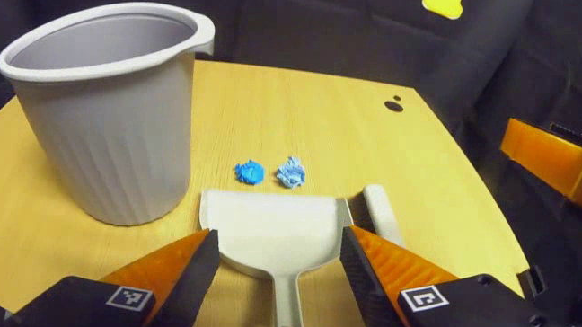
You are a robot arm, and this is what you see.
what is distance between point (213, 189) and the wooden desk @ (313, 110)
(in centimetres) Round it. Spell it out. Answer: Twenty-eight centimetres
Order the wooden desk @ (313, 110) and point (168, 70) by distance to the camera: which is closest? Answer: Point (168, 70)
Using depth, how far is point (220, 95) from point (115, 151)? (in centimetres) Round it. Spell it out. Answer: Thirty-five centimetres
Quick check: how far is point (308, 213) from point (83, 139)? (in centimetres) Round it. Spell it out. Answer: Twenty-six centimetres
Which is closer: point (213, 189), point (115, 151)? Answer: Point (115, 151)
